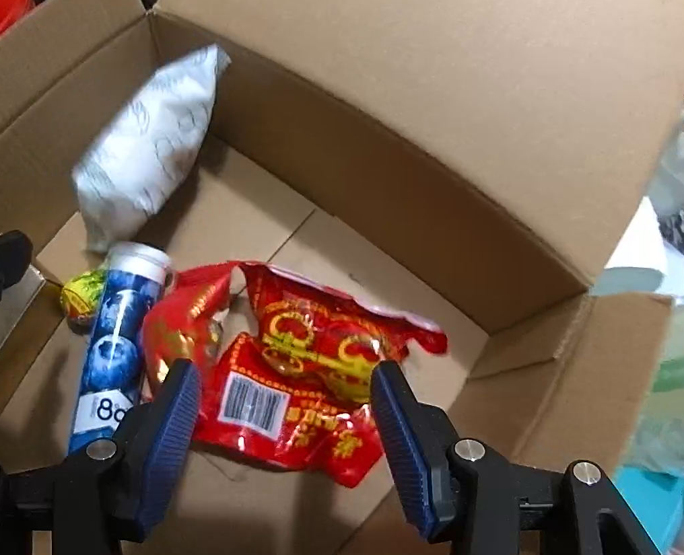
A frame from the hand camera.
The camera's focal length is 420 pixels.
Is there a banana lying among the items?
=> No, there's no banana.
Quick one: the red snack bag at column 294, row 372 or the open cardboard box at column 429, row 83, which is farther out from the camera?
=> The red snack bag is farther.
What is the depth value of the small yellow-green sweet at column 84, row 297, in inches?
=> It's roughly 6.7 inches from the lens.
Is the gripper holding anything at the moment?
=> The gripper's fingers are open and don't seem to be holding anything.
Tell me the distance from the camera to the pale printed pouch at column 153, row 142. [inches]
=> Estimated at 6.3 inches.
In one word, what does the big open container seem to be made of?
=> Cardboard
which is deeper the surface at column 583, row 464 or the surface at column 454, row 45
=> I think the surface at column 454, row 45.
